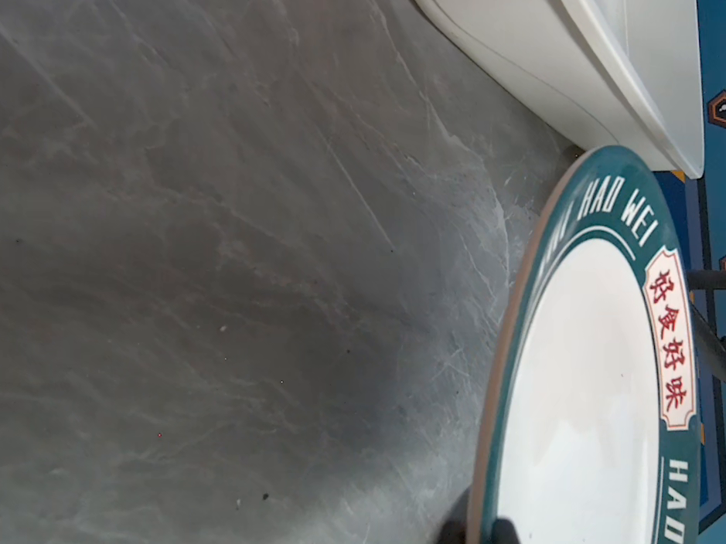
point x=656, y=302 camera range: 18 cm
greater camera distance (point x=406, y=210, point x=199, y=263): Point x=406, y=210
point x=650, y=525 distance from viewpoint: 18 cm
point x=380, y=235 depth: 24 cm
